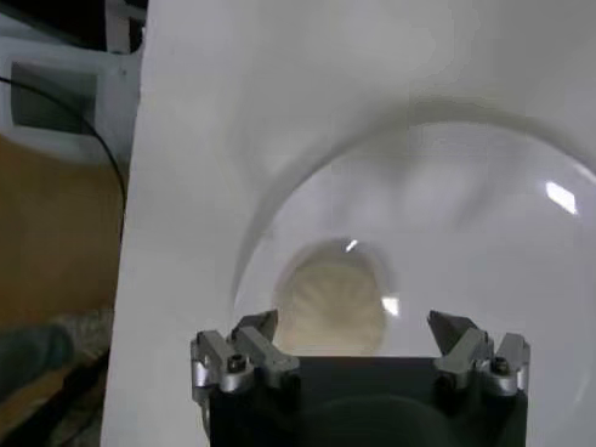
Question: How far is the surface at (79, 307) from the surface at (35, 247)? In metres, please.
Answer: 0.196 m.

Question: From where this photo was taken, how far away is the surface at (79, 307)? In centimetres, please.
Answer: 111.9 cm.

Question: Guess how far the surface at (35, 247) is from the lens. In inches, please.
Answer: 44.3 in.

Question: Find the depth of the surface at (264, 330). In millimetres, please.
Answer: 194 mm.

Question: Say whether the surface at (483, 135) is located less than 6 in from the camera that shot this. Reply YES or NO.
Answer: NO.

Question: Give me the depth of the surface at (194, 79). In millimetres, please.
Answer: 310 mm.

